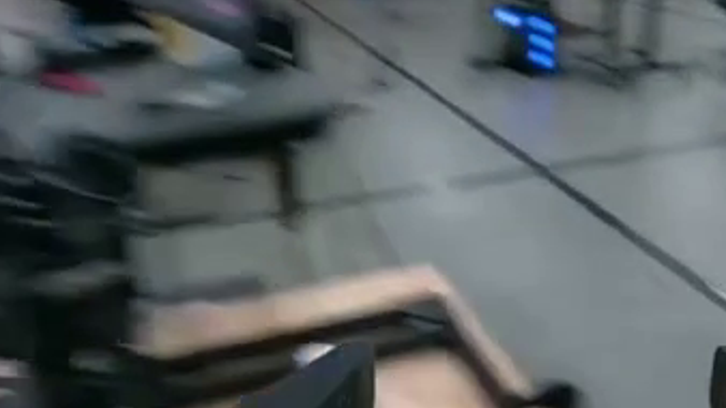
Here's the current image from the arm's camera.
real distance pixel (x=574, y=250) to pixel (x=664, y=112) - 198 cm
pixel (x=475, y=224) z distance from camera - 297 cm
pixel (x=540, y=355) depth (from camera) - 210 cm
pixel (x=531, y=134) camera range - 393 cm
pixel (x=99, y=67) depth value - 131 cm
